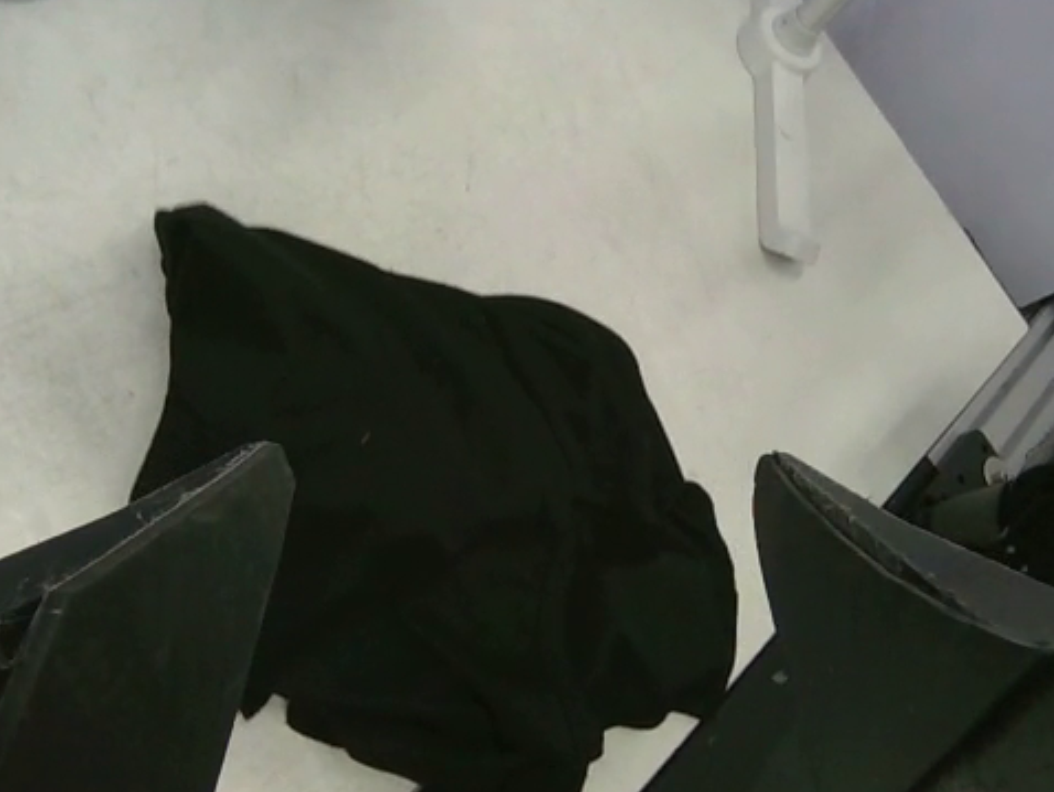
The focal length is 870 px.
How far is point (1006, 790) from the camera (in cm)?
6.7
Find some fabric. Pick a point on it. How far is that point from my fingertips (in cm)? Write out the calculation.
Where the fingertips would meet: pixel (517, 469), depth ≈ 14.9 cm
Fabric: pixel (503, 579), depth ≈ 35.6 cm
Forward = object depth - fingertip depth = 35.6 - 14.9 = 20.7 cm
Right of the fingertips ≈ -1.3 cm
Down from the fingertips ≈ 6.9 cm
Straight-line distance = √(forward² + right² + down²) = √(20.7² + (-1.3)² + 6.9²) = 21.9 cm
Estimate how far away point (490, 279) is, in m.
0.45
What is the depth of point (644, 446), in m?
0.43
